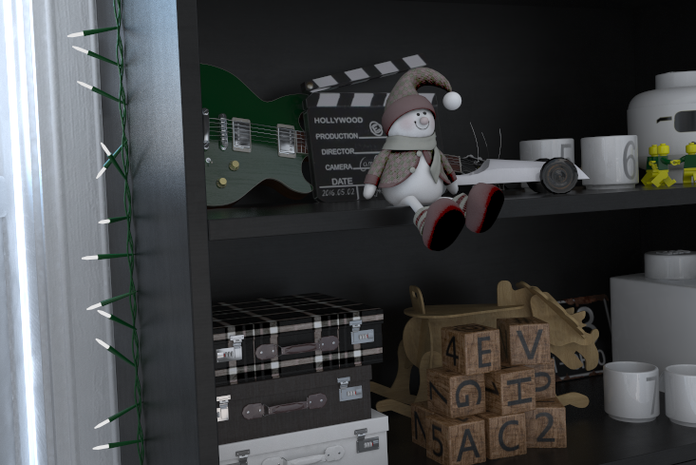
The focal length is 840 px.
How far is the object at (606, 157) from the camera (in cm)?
108.0
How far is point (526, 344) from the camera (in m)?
1.013
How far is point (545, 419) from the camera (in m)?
1.007
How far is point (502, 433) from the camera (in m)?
0.982
